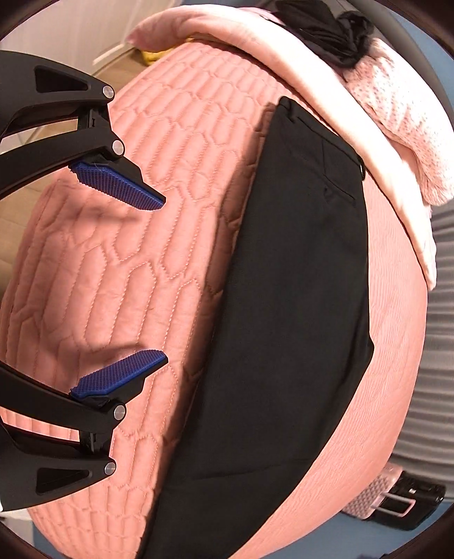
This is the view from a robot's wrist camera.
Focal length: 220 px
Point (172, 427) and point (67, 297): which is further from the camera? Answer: point (172, 427)
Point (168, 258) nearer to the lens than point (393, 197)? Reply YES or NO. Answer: YES
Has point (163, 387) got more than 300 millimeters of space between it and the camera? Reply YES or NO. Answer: NO
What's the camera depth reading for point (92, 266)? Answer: 123 millimeters
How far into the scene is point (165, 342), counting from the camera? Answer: 141 millimeters
